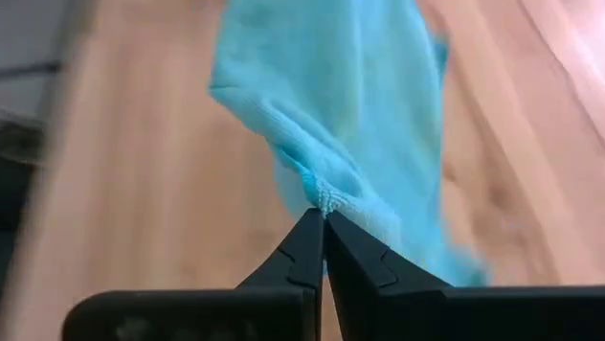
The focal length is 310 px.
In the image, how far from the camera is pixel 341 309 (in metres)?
0.084

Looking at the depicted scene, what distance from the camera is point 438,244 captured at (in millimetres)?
273

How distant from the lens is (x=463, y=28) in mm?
361

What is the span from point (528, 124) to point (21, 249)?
53.6cm

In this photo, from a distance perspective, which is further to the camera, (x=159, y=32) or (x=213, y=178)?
(x=159, y=32)

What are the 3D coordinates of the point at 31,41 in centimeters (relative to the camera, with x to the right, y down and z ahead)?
(-37.5, -17.8, 42.4)

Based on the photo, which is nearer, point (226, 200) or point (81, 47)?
point (226, 200)

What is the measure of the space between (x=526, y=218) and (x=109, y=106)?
18.32 inches

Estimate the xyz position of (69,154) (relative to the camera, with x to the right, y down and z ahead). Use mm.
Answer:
(-273, -18, 359)

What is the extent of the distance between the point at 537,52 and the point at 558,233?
199 millimetres

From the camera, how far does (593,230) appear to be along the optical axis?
0.266 metres

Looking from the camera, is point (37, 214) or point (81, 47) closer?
point (37, 214)

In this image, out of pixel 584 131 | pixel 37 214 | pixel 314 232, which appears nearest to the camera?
pixel 314 232

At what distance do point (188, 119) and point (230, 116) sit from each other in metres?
0.051

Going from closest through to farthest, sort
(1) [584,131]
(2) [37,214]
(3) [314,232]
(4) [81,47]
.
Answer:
(3) [314,232] → (1) [584,131] → (2) [37,214] → (4) [81,47]

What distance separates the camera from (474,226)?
0.914 ft

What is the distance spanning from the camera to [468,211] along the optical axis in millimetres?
284

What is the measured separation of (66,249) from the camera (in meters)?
0.316

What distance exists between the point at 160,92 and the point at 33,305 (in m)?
0.255

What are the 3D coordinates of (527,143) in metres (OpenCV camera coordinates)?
(0.220, -0.027, 0.301)

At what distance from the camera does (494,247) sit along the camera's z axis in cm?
27.0

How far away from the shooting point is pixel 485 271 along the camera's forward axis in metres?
0.264

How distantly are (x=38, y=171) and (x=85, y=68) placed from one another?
5.92 inches
